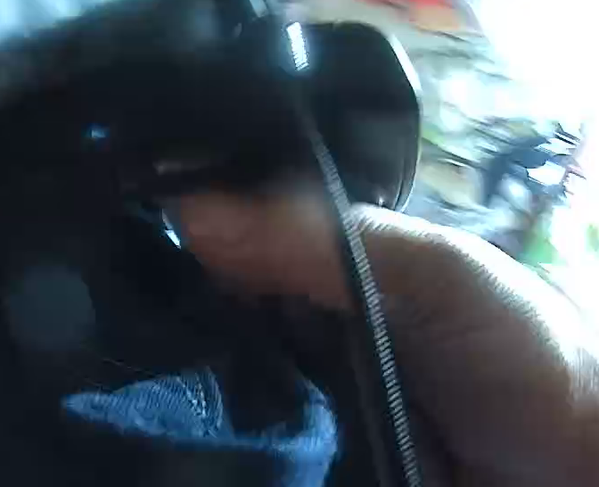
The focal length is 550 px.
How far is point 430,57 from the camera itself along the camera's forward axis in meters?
1.593

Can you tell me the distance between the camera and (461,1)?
5.340 ft

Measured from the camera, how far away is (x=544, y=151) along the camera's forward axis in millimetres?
1515

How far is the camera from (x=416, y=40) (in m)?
1.616

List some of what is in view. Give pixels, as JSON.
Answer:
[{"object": "cuff", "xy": [209, 457]}]

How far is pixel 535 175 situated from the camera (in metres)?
1.517

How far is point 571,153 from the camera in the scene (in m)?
1.562

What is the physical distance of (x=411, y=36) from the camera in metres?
1.622
